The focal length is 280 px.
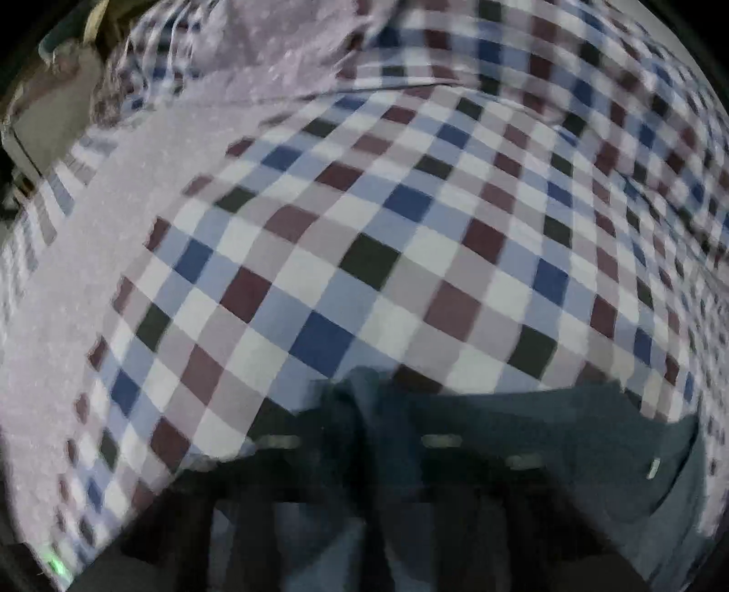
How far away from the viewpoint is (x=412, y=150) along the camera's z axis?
0.617 feet

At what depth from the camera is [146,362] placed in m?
0.133

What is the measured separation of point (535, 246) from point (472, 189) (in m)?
0.060

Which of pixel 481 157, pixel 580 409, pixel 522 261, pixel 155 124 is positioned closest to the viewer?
pixel 580 409

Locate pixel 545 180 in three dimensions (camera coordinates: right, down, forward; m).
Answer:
(0.159, -0.115, 0.183)

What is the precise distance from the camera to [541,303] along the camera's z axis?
145 millimetres

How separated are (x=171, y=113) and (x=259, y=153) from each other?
8.11 inches

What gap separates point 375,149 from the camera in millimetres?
188

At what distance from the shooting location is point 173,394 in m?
0.127

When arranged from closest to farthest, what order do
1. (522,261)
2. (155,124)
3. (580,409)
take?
(580,409), (522,261), (155,124)

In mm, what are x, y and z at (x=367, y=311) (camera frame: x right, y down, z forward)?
(3, -1, 143)

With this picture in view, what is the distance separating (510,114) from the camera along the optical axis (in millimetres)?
193

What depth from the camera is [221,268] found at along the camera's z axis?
152 millimetres

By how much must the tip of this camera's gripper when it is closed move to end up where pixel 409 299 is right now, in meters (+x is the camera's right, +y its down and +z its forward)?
(0.025, -0.044, 0.017)

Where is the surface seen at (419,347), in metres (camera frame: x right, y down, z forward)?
(0.029, 0.017, 0.137)

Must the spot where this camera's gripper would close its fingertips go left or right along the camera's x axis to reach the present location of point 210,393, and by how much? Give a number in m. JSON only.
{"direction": "left", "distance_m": 0.080}

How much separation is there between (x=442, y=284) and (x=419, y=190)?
0.234 ft

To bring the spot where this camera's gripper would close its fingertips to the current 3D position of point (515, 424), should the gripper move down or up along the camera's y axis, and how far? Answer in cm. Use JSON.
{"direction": "down", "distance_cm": 2.2}

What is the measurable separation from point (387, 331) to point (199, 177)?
0.195 metres

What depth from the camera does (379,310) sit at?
0.471ft

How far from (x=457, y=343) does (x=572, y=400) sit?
8.4 cm

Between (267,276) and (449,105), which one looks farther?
(449,105)

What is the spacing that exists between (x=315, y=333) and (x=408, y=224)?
3.36 inches

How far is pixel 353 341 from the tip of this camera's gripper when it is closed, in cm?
2.5

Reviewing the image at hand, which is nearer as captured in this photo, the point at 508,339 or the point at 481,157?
the point at 508,339

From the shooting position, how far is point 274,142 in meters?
0.194

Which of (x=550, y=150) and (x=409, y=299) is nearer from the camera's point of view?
(x=409, y=299)
